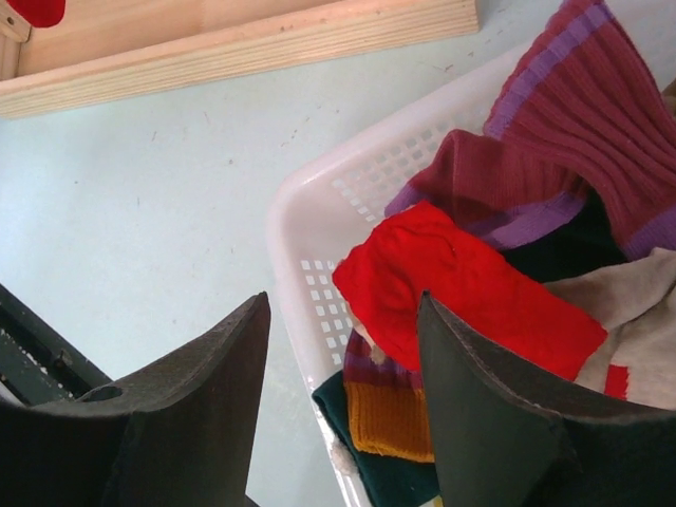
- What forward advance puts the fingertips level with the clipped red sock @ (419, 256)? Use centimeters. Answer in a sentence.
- In the pointing direction, the distance still to close between the jaws and the clipped red sock @ (419, 256) is 7.5 cm.
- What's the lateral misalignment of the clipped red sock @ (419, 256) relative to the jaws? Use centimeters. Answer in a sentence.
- In the left-right direction, the clipped red sock @ (419, 256) is displaced from the claw by 4.1 cm right.
